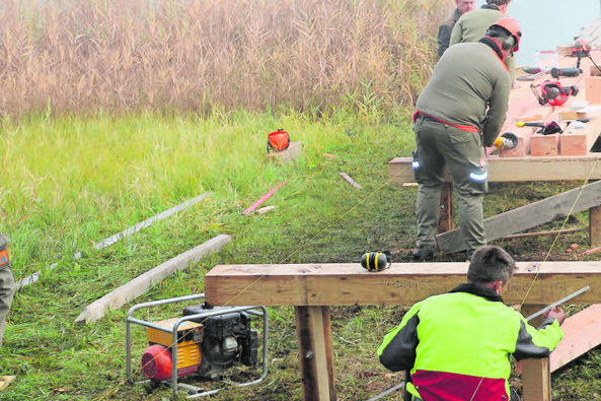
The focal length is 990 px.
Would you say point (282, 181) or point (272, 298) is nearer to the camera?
point (272, 298)

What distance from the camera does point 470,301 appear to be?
4266 millimetres

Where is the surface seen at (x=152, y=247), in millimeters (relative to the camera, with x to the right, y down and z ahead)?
(-1239, 385, 8582)

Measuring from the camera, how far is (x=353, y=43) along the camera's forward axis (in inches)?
593

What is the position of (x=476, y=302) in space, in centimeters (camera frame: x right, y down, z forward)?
(76, 44, 426)

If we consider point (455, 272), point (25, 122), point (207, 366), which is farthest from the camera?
point (25, 122)

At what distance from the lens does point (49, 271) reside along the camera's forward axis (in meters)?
7.95

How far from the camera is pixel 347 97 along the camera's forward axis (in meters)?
14.5

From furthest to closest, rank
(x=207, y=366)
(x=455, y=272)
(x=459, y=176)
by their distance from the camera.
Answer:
(x=459, y=176), (x=207, y=366), (x=455, y=272)

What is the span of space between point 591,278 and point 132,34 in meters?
12.5

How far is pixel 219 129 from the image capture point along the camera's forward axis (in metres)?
12.7

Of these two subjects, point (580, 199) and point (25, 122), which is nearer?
point (580, 199)

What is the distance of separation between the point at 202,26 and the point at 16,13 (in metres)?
3.46

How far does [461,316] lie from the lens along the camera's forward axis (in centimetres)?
424

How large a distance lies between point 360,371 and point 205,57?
33.8 feet

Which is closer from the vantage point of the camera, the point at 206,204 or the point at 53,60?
the point at 206,204

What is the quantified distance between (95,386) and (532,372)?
2599 mm

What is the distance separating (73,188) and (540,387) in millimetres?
6174

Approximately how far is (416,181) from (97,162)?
4.11m

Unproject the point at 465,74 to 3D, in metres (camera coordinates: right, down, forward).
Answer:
(1.21, -0.92, 7.15)

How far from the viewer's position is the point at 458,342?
166 inches

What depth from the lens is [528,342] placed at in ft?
14.3

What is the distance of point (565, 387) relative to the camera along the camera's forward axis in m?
5.37
